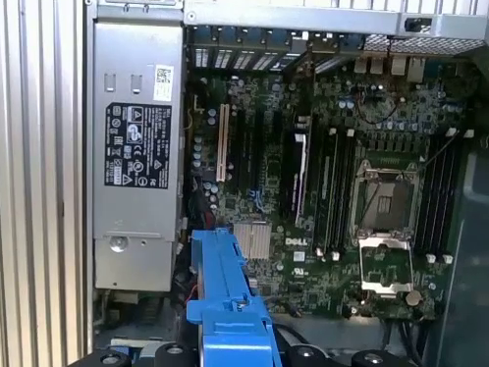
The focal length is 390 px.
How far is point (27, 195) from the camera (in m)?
0.493
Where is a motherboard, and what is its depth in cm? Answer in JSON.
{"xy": [330, 171], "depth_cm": 45.0}
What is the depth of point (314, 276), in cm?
47.9
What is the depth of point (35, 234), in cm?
49.7
